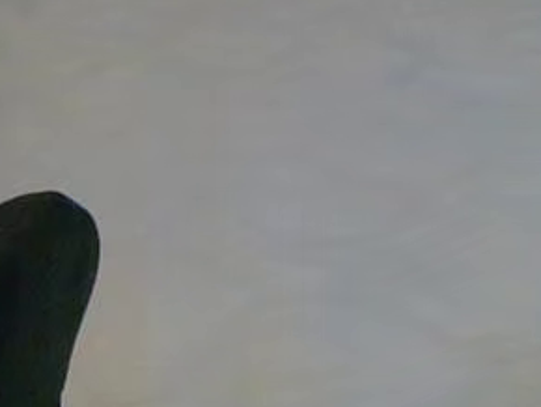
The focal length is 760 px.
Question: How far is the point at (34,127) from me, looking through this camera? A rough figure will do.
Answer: Around 0.60 m.

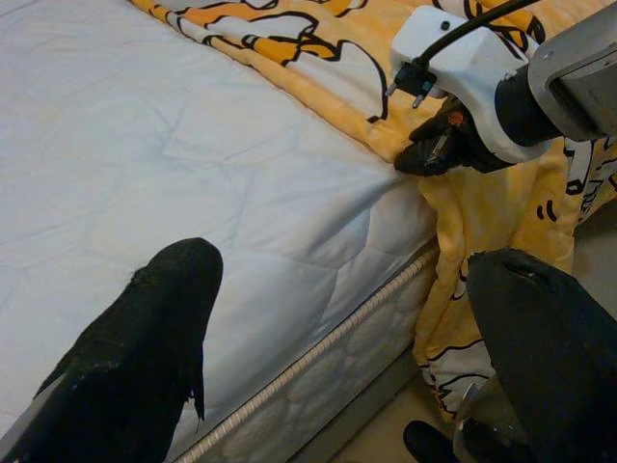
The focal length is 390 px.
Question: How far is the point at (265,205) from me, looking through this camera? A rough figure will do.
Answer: Around 0.32 m.

